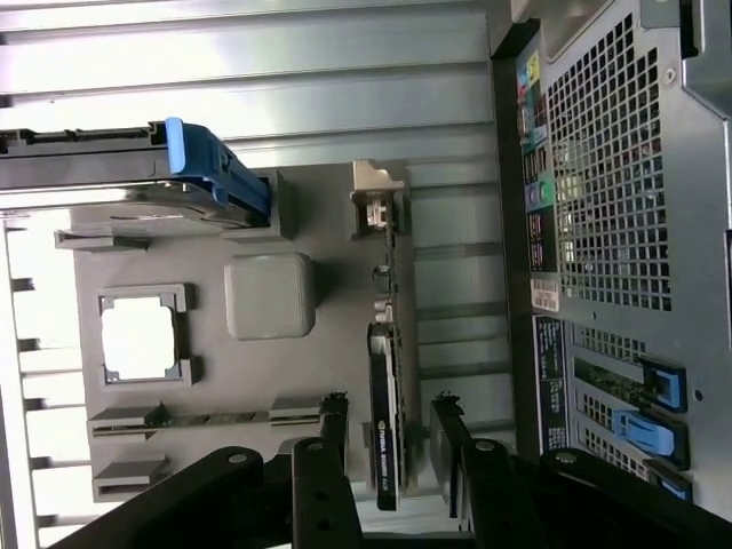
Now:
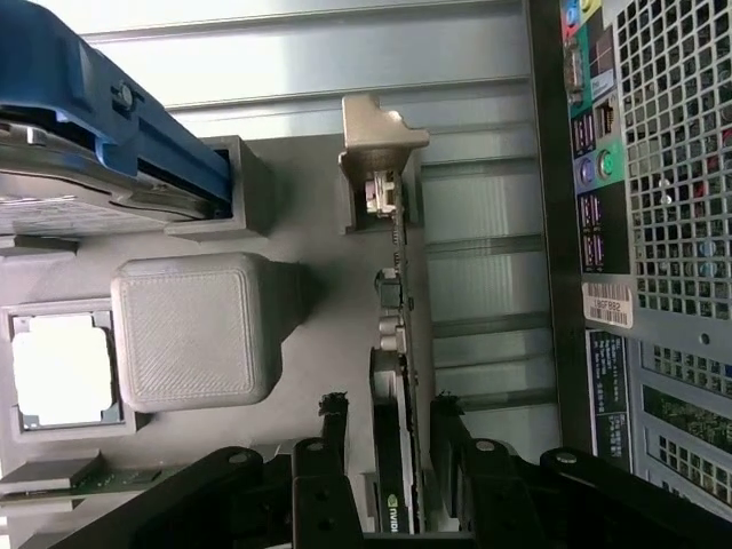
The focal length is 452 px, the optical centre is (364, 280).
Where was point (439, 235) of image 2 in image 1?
[423, 241]
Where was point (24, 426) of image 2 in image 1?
[108, 379]
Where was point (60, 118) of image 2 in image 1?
[204, 179]
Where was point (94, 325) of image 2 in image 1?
[161, 304]
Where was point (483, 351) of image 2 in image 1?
[456, 331]
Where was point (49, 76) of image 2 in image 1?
[205, 160]
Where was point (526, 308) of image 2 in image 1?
[488, 298]
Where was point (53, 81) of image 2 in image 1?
[206, 163]
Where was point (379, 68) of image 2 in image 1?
[379, 112]
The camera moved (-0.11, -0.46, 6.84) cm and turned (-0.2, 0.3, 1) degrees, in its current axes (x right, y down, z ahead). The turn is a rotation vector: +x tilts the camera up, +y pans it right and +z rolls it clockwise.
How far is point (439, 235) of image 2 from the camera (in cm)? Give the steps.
Same point in image 1: (423, 241)
Lens distortion: small
With the camera's turn undone = (423, 241) rotated by (0.2, -0.3, -1) degrees = (420, 238)
Shift in x = 420 - 439 = -19 px
Pixels from centre = 420 - 364 = 56 px
Depth = (focal length * move right - pixels from centre * move ahead) / shift = (452 * (-0.11) - 56 * 6.84) / (-19) = (-49.72 - 383.04) / (-19) = -432.76 / (-19) = 22.8 cm
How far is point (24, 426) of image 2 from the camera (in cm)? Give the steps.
Same point in image 1: (108, 379)
Lens distortion: small
With the camera's turn undone = (108, 379) rotated by (0.2, -0.3, -1) degrees = (107, 382)
Shift in x = 107 - 24 = 83 px
Pixels from centre = 107 - 364 = -257 px
Depth = (focal length * move right - pixels from centre * move ahead) / shift = (452 * (-0.11) - (-257) * 6.84) / 83 = (-49.72 - (-1757.88)) / 83 = 1708.16 / 83 = 20.6 cm
